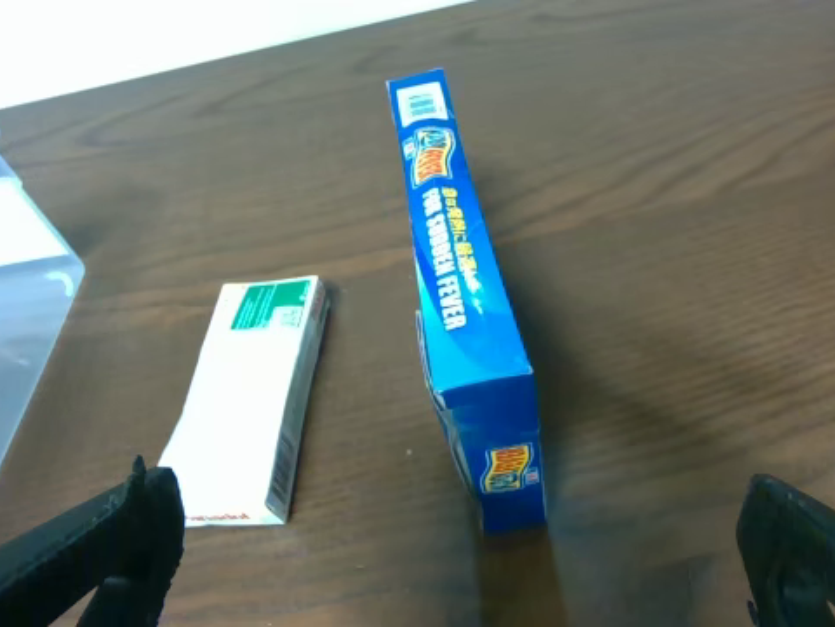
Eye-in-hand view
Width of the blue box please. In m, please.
0.025 metres

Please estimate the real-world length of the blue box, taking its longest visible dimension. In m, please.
0.188 metres

